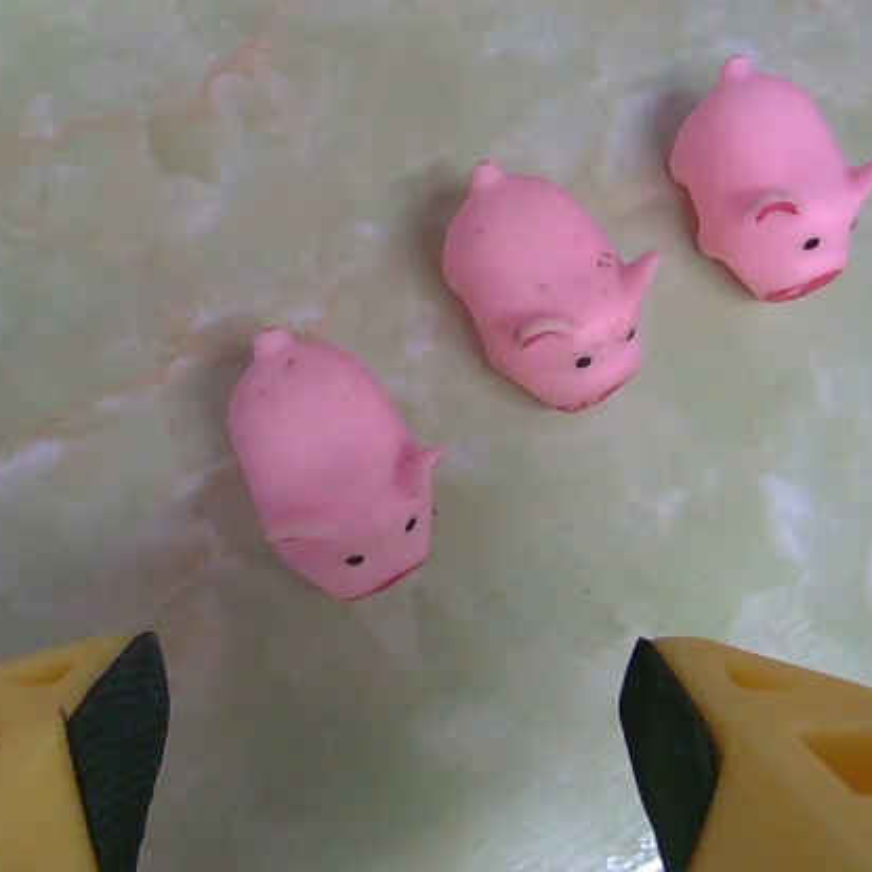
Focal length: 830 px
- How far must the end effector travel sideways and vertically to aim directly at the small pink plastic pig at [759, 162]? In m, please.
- Right: 0.071 meters / up: 0.028 meters
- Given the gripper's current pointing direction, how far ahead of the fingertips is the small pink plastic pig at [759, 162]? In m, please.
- 0.096 meters
